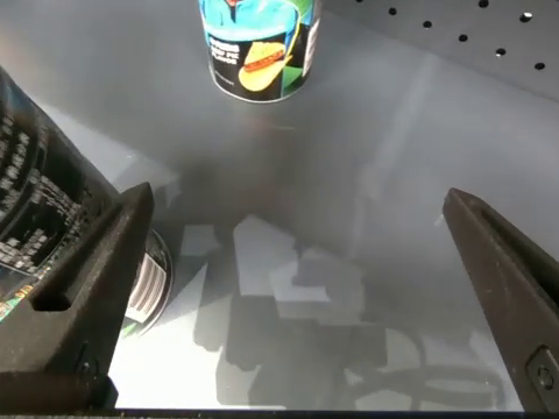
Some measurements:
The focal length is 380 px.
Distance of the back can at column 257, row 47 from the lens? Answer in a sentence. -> The range from the camera to the back can at column 257, row 47 is 194mm.
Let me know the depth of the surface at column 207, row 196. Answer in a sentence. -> From the look of it, the surface at column 207, row 196 is 221mm from the camera.
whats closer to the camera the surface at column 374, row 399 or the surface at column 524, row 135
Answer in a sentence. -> Looking at the surface at column 374, row 399 and the surface at column 524, row 135, what sits nearer the lens is the surface at column 374, row 399.
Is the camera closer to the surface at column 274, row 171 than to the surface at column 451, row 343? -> nope
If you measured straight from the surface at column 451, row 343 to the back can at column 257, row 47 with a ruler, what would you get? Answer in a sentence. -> The distance separating the surface at column 451, row 343 and the back can at column 257, row 47 is roughly 177mm.
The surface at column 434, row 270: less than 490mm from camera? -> yep
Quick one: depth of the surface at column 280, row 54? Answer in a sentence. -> The picture puts the surface at column 280, row 54 at a depth of 201mm.
